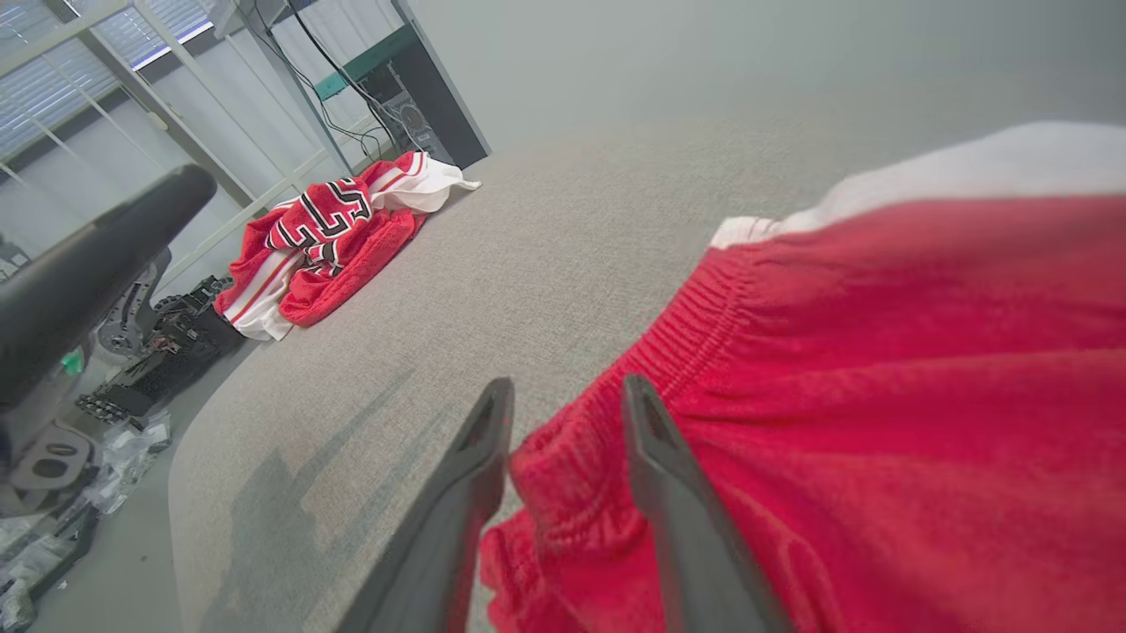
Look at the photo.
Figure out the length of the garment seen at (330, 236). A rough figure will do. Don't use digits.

Twenty-five centimetres.

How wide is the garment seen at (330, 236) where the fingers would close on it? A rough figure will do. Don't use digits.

Ten centimetres.

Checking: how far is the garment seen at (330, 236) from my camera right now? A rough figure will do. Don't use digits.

Thirty-eight centimetres.

